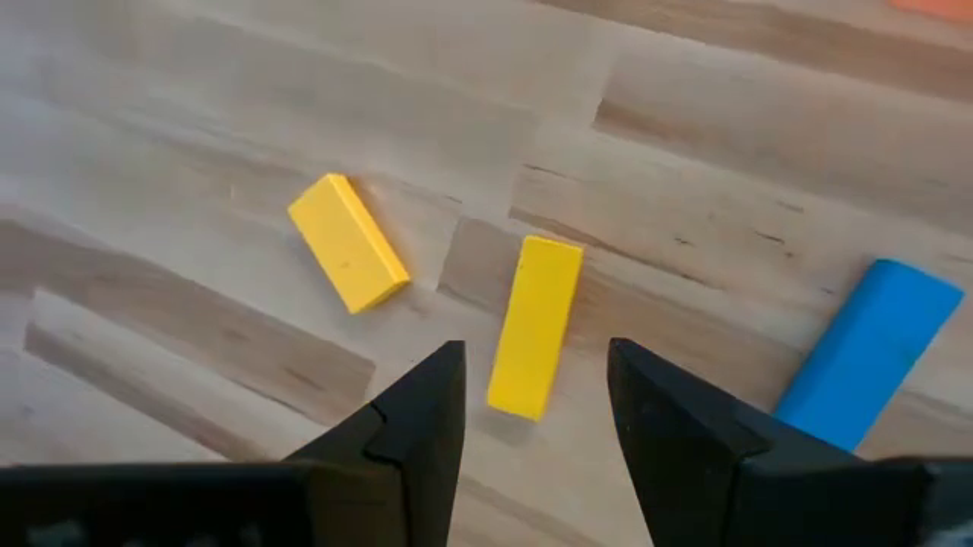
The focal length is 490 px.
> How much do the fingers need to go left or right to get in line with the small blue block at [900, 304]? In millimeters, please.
Right: 132 mm
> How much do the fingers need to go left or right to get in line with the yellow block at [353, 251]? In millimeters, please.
Left: 76 mm
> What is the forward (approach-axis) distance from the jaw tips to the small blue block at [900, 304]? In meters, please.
0.062 m
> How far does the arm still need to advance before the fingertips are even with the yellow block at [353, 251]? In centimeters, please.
11.9 cm
